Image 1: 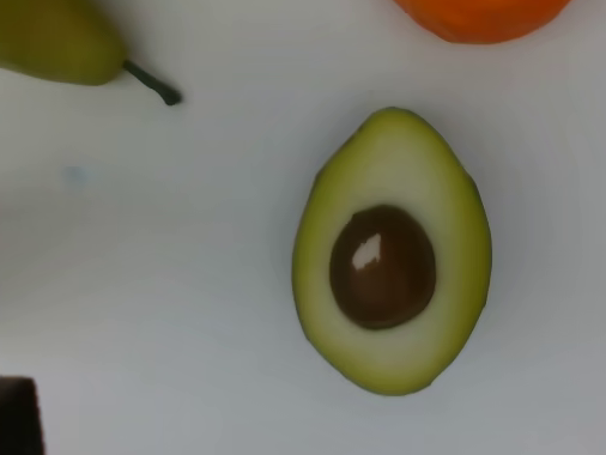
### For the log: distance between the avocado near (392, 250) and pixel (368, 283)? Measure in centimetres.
1.3 centimetres

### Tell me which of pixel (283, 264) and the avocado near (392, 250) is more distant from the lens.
pixel (283, 264)

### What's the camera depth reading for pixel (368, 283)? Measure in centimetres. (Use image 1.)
22.8 centimetres

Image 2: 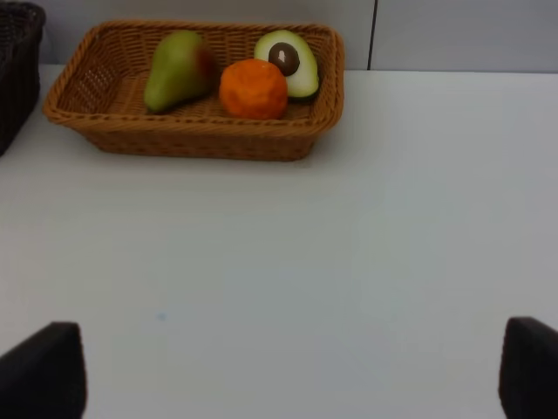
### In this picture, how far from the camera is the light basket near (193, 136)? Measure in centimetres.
52.2 centimetres

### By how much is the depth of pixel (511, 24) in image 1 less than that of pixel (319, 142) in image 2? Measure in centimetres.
35.0 centimetres

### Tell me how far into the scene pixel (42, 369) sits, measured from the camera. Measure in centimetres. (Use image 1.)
28.0 centimetres

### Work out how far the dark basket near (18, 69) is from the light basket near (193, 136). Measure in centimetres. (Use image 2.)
20.3 centimetres

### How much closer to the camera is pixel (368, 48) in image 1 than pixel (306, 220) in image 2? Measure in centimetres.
23.4 centimetres

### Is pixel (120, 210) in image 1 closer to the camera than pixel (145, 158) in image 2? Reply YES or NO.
YES

